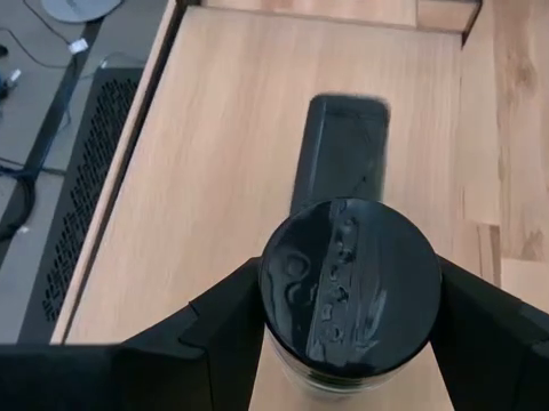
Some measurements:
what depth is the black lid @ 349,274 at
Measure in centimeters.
8.8 cm
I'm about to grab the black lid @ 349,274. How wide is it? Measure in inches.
1.6 in
